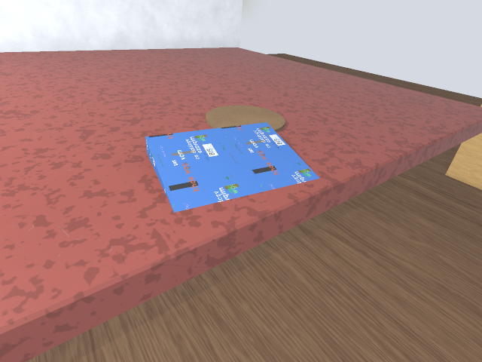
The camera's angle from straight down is 58 degrees.
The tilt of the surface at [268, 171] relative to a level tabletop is 10 degrees.
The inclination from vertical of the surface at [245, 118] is 90 degrees.
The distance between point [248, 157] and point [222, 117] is 12.3 cm.
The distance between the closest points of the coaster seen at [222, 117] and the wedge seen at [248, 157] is 0.6 cm.
